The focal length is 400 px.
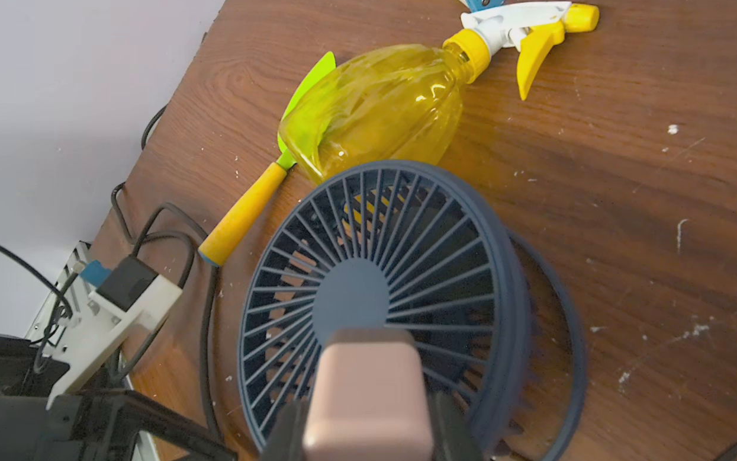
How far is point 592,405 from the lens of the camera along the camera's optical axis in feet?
0.626

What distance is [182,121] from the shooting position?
0.567m

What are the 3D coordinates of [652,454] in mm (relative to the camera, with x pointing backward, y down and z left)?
(-175, 85, -116)

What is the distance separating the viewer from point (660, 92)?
0.204m

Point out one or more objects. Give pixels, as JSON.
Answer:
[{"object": "pink plug", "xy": [363, 378]}]

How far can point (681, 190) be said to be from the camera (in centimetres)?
18.9

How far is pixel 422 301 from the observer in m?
0.149

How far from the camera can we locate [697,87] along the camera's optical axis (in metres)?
0.195

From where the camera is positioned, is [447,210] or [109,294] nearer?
[447,210]

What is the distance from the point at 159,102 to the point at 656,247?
665mm

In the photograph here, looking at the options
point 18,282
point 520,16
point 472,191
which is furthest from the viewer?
point 18,282

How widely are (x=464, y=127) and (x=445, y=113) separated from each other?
0.039 metres

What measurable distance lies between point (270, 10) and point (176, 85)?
0.751ft

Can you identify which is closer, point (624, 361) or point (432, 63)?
point (624, 361)

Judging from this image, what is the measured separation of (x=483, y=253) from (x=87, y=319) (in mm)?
280

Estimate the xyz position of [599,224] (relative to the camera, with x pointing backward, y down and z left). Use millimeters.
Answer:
(-206, -4, -117)

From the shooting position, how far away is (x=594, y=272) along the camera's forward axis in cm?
20.2

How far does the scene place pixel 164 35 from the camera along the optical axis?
0.585 meters
